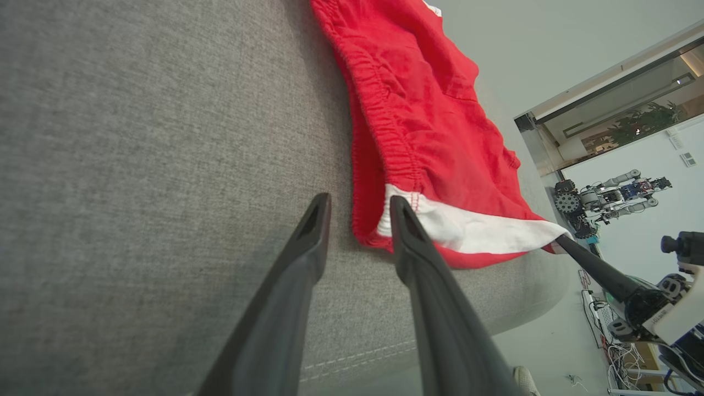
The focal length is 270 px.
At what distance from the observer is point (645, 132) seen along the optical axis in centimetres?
295.7

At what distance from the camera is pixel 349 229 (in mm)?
137

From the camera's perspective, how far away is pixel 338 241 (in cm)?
13.1

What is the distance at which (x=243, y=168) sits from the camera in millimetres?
106

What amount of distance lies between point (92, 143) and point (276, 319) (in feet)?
0.247

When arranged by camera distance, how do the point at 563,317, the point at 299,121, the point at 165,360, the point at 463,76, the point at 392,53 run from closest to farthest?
1. the point at 165,360
2. the point at 299,121
3. the point at 392,53
4. the point at 463,76
5. the point at 563,317

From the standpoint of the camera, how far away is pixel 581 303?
182.7 cm

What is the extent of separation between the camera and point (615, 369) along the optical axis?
1706mm

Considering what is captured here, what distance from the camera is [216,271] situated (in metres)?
0.094

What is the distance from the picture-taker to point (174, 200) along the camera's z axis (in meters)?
0.088

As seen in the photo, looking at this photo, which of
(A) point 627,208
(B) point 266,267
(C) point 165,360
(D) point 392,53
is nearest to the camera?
(C) point 165,360

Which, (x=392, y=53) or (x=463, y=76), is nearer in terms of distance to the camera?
(x=392, y=53)

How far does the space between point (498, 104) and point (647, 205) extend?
118.00 inches

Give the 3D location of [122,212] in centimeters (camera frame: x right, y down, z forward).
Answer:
(-6.9, 0.6, 7.9)

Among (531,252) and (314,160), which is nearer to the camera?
(314,160)

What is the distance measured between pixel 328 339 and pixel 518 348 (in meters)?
1.135

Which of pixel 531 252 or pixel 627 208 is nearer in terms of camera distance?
pixel 531 252

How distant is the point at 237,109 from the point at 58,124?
55 millimetres

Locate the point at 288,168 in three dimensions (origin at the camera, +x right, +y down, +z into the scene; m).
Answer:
(-0.028, -0.010, 0.120)

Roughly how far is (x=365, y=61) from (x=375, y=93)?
1.7cm

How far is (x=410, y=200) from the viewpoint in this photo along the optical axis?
4.65 inches

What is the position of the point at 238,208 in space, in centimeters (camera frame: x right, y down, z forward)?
(-4.3, 0.7, 10.2)
